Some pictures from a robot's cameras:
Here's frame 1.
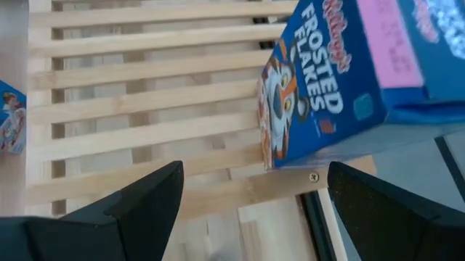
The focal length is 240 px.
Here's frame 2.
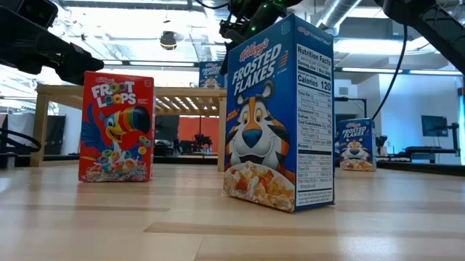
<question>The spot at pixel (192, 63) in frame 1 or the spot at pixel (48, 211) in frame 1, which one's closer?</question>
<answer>the spot at pixel (48, 211) in frame 1</answer>
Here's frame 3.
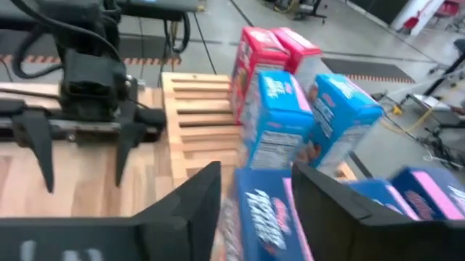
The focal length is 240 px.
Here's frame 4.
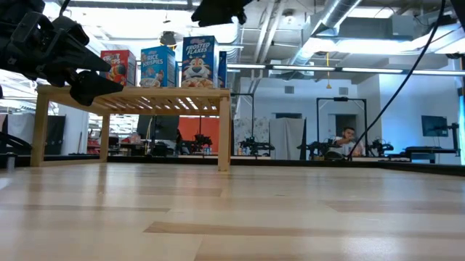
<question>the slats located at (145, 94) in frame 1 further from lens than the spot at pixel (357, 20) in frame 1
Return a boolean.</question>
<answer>true</answer>
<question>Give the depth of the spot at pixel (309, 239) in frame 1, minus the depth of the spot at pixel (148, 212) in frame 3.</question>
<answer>28.2 cm</answer>
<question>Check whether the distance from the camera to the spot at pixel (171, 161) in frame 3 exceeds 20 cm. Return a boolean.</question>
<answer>true</answer>
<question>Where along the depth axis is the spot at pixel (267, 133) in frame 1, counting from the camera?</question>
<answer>16.7 cm</answer>
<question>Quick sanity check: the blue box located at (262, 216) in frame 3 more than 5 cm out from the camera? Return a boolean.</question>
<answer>true</answer>
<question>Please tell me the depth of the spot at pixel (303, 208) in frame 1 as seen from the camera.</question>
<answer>35.6 cm</answer>
